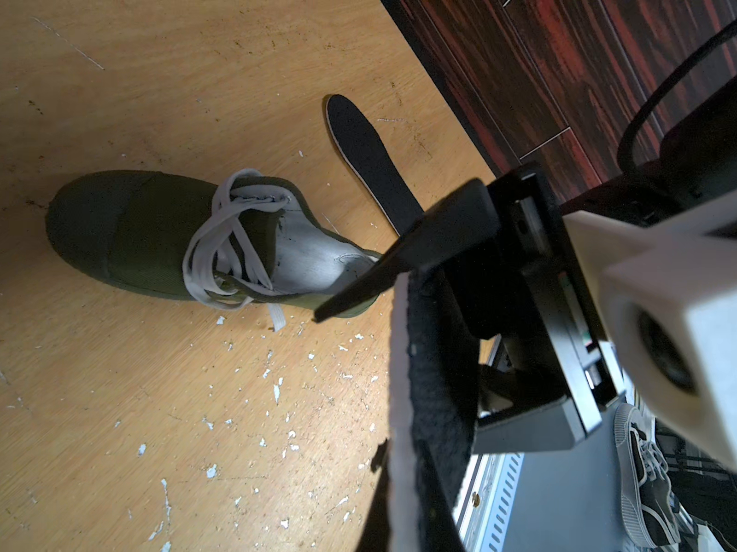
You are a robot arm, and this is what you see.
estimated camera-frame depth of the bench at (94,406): 0.247 meters
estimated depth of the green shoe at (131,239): 0.249 meters
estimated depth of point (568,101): 0.543 meters
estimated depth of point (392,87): 0.534 meters
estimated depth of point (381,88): 0.519 meters
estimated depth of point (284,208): 0.270 meters
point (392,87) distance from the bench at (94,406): 0.544 meters
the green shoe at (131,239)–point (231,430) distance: 0.167 meters
